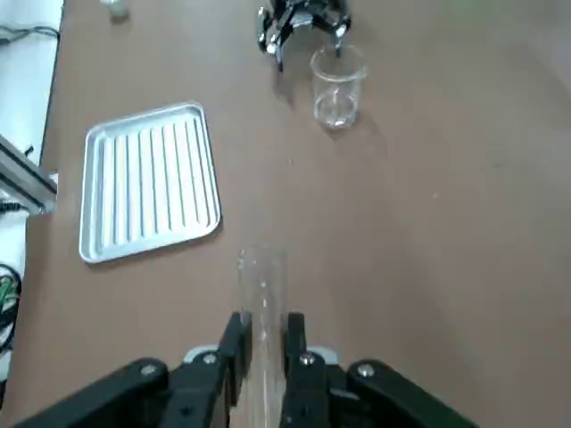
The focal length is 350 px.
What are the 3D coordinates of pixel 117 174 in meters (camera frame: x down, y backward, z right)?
(-0.070, -0.542, -0.267)

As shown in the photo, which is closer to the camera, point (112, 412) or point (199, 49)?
point (112, 412)

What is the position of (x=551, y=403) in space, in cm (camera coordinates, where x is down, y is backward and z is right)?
(19.1, -35.7, 27.4)

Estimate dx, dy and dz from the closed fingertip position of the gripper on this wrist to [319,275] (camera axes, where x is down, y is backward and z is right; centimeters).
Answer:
(2.2, -28.5, 5.0)

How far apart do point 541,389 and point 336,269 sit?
0.248 metres

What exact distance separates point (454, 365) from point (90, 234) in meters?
0.497

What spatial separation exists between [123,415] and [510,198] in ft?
1.731

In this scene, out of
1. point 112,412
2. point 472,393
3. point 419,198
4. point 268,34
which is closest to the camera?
point 112,412

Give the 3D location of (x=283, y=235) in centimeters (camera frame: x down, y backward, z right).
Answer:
(2.3, -47.3, -0.5)

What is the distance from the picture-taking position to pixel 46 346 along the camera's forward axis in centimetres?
42.2

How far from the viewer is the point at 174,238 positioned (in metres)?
0.474

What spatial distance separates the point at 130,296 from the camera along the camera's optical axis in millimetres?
446

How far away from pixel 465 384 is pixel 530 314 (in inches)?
4.64

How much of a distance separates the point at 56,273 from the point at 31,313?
5.6cm

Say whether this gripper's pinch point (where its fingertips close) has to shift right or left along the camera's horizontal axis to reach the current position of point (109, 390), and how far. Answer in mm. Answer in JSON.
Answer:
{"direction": "left", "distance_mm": 40}

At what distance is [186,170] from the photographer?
0.535 meters

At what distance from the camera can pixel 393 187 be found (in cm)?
49.9

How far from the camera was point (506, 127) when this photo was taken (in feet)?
1.761

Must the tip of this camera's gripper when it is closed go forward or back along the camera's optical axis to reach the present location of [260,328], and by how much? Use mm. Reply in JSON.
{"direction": "back", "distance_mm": 21}

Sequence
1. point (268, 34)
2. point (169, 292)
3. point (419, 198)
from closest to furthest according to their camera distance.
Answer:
1. point (169, 292)
2. point (419, 198)
3. point (268, 34)

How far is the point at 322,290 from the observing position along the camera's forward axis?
43.2cm

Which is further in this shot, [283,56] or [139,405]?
[283,56]

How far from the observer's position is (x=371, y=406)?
9.4 cm

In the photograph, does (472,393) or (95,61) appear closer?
(472,393)

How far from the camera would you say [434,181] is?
0.499 meters

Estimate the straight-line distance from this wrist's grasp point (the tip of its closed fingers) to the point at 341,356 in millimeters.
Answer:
268

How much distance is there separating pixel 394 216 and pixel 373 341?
0.561 ft
